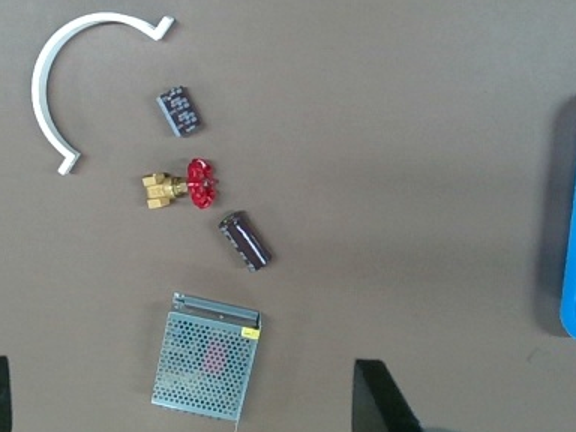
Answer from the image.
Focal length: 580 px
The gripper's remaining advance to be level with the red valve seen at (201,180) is 42 centimetres.
